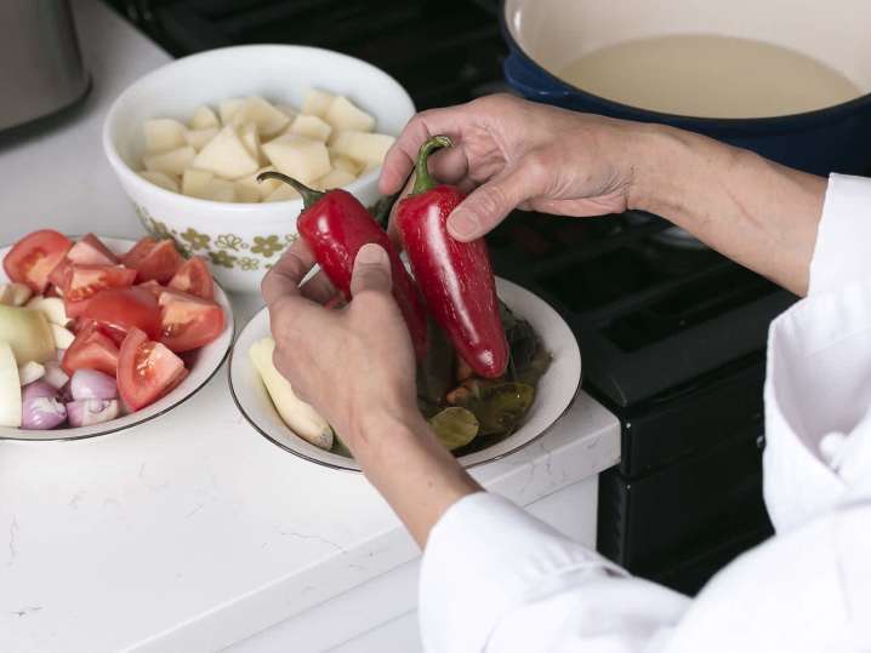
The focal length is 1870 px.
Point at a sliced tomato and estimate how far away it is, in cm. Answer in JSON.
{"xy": [120, 309], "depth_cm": 110.1}
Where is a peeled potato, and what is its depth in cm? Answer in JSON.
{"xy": [299, 156], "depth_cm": 118.3}
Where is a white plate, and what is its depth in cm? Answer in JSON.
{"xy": [523, 436], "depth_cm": 102.8}
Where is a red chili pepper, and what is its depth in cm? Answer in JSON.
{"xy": [453, 269], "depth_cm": 104.4}
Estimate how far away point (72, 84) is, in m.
1.365
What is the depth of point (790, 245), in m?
1.058
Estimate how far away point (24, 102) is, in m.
1.334
